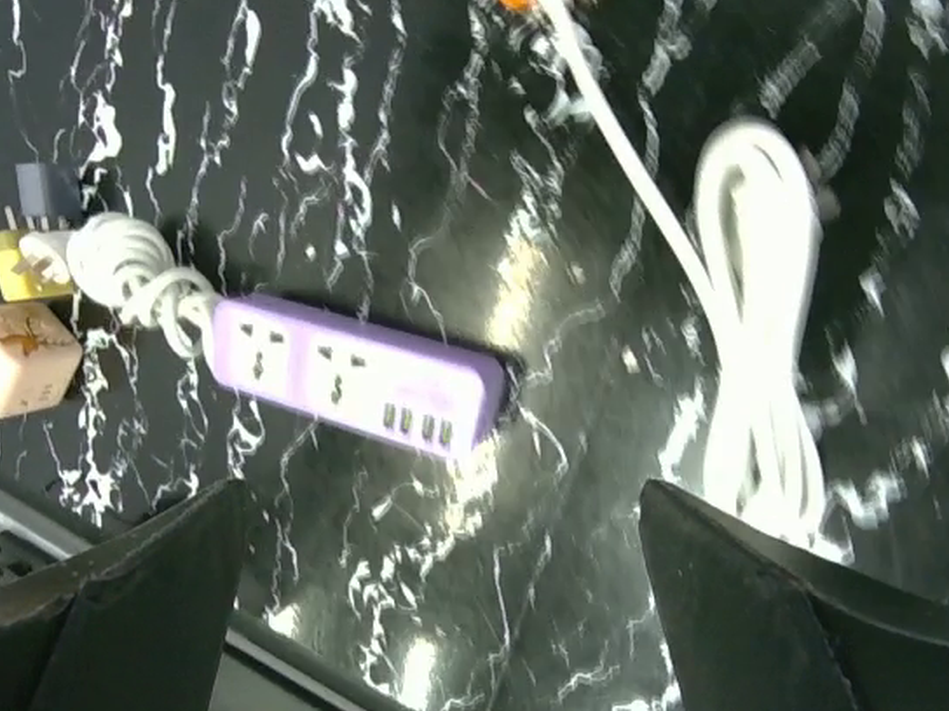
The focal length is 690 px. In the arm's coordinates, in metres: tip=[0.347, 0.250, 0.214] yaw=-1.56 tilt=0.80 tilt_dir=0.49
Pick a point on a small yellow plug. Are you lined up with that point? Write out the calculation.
Small yellow plug: at (14, 258)
Where the gripper would land if lowered vertically: (630, 377)
Gap right in the picture ~ -0.390 m
Gap up in the picture ~ 0.066 m
Picture right, in the arm's axes = (cos(yaw), sin(yaw)) = (cos(-1.56), sin(-1.56)) = (0.011, -1.000)
Picture up, in the arm's axes = (-sin(yaw), cos(yaw)) = (1.000, 0.011)
Move = gap right * picture right + gap up * picture up = -0.390 * (0.011, -1.000) + 0.066 * (1.000, 0.011) = (0.062, 0.391) m
New position = tip + move = (0.347, 0.250) + (0.062, 0.391) = (0.409, 0.641) m
Length of the move = sqrt(0.062**2 + 0.391**2) = 0.396 m
Lined up (within 0.02 m)? 0.396 >= 0.02, so no
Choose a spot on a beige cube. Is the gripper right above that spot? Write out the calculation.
Beige cube: at (11, 359)
Where the gripper would land if lowered vertically: (630, 377)
Gap right in the picture ~ -0.389 m
Gap up in the picture ~ 0.001 m
Picture right, in the arm's axes = (cos(yaw), sin(yaw)) = (cos(-1.56), sin(-1.56)) = (0.011, -1.000)
Picture up, in the arm's axes = (-sin(yaw), cos(yaw)) = (1.000, 0.011)
Move = gap right * picture right + gap up * picture up = -0.389 * (0.011, -1.000) + 0.001 * (1.000, 0.011) = (-0.003, 0.389) m
New position = tip + move = (0.347, 0.250) + (-0.003, 0.389) = (0.344, 0.639) m
Length of the move = sqrt((-0.003)**2 + 0.389**2) = 0.389 m
Lined up (within 0.02 m)? 0.389 >= 0.02, so no
